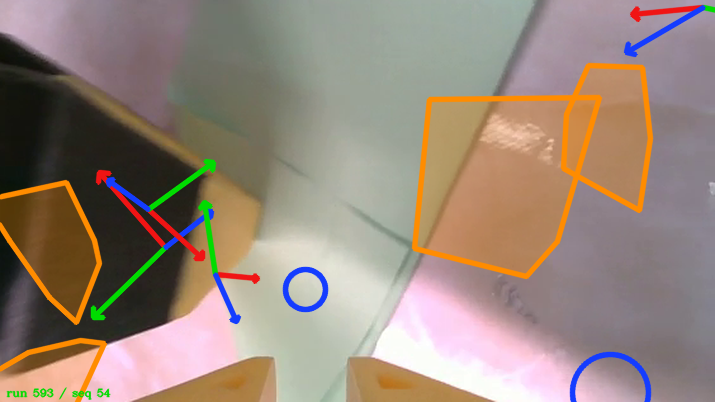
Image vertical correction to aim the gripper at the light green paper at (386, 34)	Up.
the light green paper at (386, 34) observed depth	123 millimetres.
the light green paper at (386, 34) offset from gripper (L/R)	18 millimetres right.
